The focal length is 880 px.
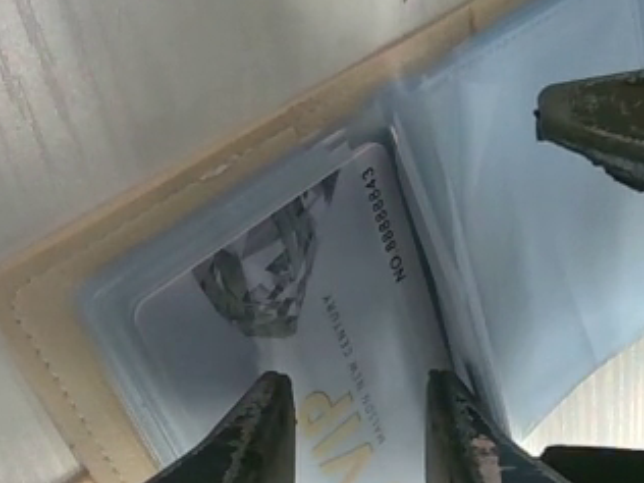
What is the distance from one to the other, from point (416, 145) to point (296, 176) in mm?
25

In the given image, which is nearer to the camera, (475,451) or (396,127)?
(475,451)

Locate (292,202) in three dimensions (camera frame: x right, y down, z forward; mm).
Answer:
(-5, -6, 148)

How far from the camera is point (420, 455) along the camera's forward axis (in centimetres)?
18.2

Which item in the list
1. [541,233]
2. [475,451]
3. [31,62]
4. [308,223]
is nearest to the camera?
[475,451]

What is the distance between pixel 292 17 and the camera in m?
0.149

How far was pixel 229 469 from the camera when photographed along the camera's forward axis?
98 mm

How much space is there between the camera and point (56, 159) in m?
0.133

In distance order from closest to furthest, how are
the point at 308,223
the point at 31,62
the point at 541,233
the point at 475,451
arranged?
the point at 475,451 → the point at 31,62 → the point at 308,223 → the point at 541,233

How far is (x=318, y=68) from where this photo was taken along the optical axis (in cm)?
15.5

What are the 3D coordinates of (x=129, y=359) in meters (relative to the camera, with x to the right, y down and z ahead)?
(-0.030, 0.019, 0.140)

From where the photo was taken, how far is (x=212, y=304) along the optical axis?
0.472ft

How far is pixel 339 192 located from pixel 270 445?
0.056 meters

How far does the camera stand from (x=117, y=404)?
0.482ft

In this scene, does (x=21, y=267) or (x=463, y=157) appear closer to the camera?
(x=21, y=267)

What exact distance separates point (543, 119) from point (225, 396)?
6.9 cm

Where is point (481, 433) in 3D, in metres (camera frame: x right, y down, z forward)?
(0.020, 0.024, 0.108)

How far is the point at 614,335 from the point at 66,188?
0.136 meters

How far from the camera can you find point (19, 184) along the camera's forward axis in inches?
5.16

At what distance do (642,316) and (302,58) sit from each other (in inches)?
4.51

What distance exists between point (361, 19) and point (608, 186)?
7.1cm

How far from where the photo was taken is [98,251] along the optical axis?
5.47 inches

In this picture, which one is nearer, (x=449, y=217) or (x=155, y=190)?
(x=155, y=190)
